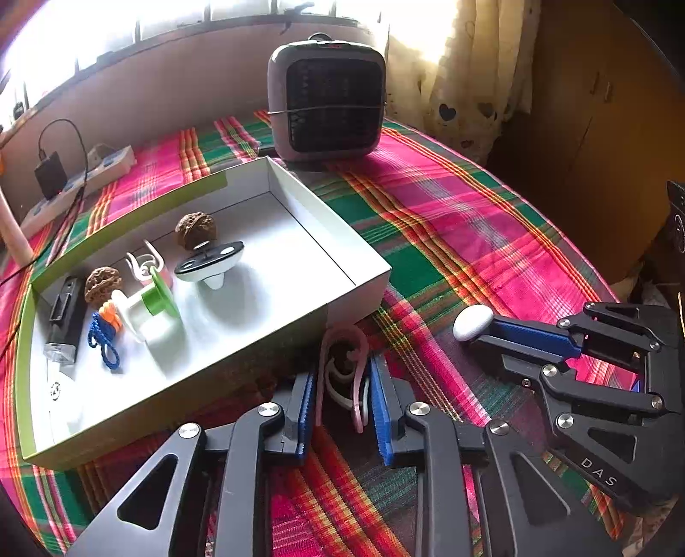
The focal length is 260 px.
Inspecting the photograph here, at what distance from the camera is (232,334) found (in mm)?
131

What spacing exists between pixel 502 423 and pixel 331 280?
0.12 metres

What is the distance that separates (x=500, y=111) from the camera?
564mm

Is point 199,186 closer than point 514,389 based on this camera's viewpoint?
No

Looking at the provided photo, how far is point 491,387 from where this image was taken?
0.407ft

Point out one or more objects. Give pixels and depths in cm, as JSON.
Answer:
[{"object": "white box", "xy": [343, 296], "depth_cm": 11.0}]

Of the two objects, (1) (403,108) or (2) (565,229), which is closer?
(1) (403,108)

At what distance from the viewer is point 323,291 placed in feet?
0.50

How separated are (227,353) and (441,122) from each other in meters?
0.73

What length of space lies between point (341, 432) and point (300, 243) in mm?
121

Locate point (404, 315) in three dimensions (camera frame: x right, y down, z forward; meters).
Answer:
(0.036, 0.014, 0.148)

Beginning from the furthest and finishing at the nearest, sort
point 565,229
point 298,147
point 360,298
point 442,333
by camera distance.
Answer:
point 565,229
point 298,147
point 442,333
point 360,298

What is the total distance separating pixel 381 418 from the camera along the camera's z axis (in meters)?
0.08

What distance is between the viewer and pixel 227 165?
0.24 metres

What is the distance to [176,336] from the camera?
4.97 inches

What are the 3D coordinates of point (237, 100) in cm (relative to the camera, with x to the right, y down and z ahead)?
(-21.1, -38.2, 39.8)

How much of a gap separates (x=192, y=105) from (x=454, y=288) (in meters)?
0.54

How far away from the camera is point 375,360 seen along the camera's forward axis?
108 mm
